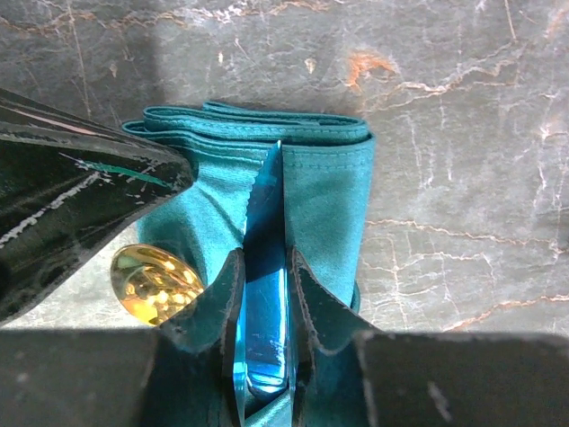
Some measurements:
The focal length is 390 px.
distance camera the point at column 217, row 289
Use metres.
I'd estimate 0.103 m.

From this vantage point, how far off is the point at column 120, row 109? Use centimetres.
I'd say 14.6 cm.

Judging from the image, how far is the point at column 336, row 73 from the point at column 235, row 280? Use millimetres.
I'd say 88 mm.

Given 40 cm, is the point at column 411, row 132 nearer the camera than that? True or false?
true

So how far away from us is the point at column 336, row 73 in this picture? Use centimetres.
Somewhere near 14.7 cm.

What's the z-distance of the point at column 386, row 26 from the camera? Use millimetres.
Roughly 142 mm.

